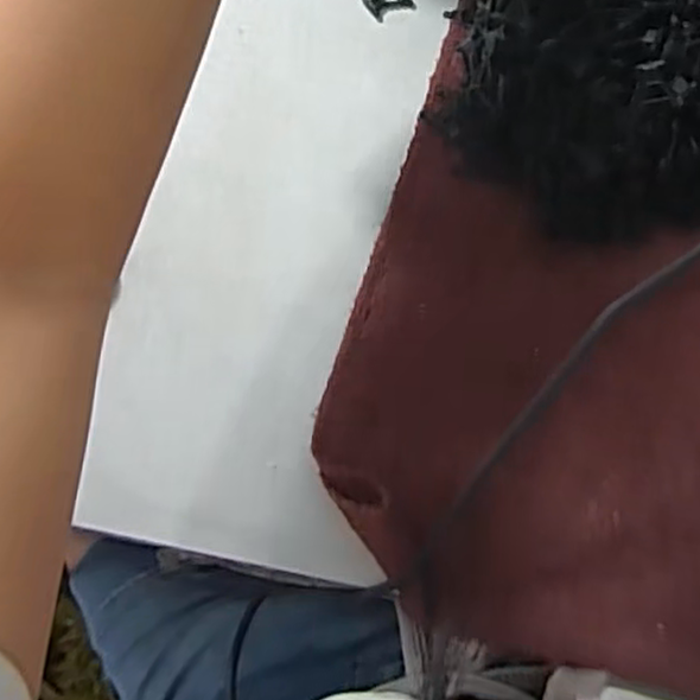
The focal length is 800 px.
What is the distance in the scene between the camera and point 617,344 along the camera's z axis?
35.7 cm

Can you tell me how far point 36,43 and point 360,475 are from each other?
20.7cm

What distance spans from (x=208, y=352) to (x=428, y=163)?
0.445 ft

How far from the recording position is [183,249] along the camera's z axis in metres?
0.390

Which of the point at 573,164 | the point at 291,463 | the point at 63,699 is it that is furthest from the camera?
the point at 63,699

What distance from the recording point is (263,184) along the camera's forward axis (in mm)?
388

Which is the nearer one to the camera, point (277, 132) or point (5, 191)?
point (5, 191)

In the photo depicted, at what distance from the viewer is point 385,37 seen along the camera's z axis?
0.385 m

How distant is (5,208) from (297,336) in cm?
18.7

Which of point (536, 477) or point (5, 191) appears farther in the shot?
point (536, 477)

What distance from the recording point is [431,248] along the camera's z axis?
1.204 ft

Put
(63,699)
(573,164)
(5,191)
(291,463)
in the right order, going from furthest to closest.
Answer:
(63,699), (291,463), (573,164), (5,191)

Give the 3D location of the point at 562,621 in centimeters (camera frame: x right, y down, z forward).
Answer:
(9.2, 11.3, 34.9)

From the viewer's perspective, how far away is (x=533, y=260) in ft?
1.172

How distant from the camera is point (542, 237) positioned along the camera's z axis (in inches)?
14.03

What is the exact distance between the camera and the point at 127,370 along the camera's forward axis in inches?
15.30

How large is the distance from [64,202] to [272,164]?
0.179 m

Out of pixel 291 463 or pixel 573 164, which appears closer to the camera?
pixel 573 164

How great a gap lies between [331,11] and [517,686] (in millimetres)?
369

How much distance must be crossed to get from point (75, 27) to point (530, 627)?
285 mm

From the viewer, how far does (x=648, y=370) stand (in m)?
0.355

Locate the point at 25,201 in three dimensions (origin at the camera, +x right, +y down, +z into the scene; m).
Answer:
(-0.081, -0.039, 0.212)

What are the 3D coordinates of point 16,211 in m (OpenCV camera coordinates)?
(-0.083, -0.036, 0.211)
